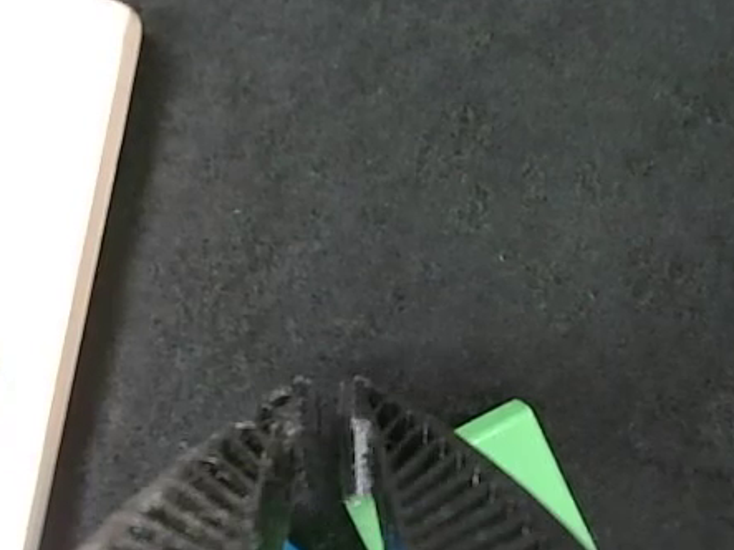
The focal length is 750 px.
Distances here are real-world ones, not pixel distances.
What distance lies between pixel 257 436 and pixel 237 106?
55mm

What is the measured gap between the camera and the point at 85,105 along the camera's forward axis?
120 mm

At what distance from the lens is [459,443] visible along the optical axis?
109mm

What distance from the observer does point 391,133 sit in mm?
129

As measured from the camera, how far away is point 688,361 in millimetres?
134

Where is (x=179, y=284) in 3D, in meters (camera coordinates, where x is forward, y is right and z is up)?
(0.128, -0.032, -0.002)

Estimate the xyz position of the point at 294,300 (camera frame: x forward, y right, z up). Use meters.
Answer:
(0.129, -0.013, -0.004)

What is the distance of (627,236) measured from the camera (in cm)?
13.2

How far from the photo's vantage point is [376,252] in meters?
0.13

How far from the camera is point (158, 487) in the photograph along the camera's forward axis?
98 millimetres

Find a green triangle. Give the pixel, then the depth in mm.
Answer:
[521,439], 124 mm

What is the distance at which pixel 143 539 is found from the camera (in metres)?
0.09

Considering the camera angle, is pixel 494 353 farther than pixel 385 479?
Yes

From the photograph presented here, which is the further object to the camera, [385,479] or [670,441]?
[670,441]

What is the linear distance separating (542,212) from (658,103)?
0.03m

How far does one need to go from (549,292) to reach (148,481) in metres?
0.08
